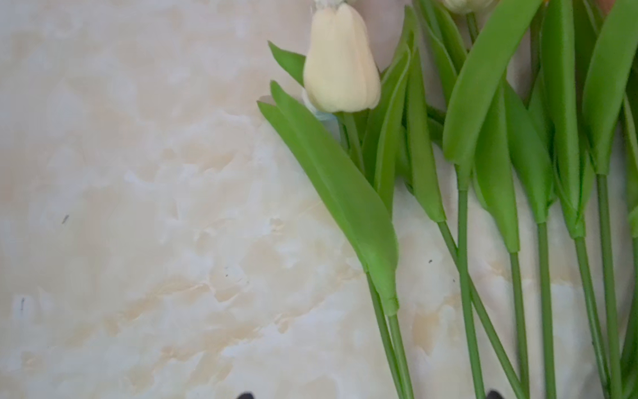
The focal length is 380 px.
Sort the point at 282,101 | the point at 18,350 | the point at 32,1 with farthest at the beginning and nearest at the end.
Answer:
the point at 32,1
the point at 18,350
the point at 282,101

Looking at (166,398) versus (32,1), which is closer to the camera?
(166,398)

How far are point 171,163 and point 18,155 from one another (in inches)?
3.49

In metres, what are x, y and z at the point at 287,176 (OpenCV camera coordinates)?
(-0.017, -0.012, 0.223)

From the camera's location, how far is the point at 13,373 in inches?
8.93

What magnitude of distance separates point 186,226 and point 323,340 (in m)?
0.098

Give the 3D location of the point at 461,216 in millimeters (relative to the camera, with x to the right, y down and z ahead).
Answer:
(76, 8, 192)

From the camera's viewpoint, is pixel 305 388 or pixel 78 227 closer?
pixel 305 388

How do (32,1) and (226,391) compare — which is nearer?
(226,391)

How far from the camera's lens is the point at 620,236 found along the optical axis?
0.637 ft

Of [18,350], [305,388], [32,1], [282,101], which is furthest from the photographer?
[32,1]

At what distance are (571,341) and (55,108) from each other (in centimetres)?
32.1

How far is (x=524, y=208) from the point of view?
20.4 centimetres

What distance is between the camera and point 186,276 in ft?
0.730

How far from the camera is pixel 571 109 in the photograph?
0.558ft

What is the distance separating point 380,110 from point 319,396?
0.478ft

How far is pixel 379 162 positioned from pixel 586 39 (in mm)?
134

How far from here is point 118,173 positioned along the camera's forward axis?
0.235 metres

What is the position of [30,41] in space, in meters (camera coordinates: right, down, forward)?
(-0.171, -0.089, 0.252)

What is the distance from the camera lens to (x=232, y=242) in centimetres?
22.2

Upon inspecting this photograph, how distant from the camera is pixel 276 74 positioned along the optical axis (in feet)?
0.760

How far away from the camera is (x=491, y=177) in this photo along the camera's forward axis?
0.193 m

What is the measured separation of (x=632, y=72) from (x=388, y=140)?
5.27 inches
